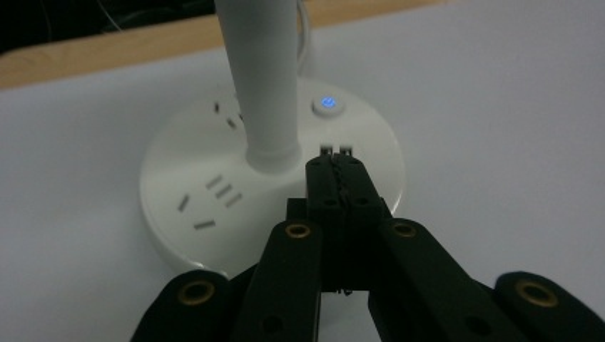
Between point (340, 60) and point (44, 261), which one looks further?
point (340, 60)

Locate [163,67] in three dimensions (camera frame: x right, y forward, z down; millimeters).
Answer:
(-102, 226, -76)

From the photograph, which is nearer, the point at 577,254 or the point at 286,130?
the point at 286,130

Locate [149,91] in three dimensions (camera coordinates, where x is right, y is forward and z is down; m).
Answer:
(-0.104, 0.209, -0.054)

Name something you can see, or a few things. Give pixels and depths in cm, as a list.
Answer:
- stem (260, 79): 9.5 cm
- lit blue button (327, 104): 15.3 cm

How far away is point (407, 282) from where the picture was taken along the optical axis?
5.8 centimetres

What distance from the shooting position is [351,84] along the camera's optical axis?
21.3 cm

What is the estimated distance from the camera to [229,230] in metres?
0.115

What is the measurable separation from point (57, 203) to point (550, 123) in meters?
0.285

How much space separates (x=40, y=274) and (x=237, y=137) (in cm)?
10.4

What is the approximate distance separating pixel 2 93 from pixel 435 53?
0.309 metres

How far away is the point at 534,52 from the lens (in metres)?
0.239

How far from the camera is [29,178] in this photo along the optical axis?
0.166 meters

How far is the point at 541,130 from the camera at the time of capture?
0.616 feet

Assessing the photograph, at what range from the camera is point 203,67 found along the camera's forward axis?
0.225m

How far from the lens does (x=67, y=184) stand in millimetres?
164

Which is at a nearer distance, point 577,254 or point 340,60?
point 577,254

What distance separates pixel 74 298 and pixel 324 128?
129 mm
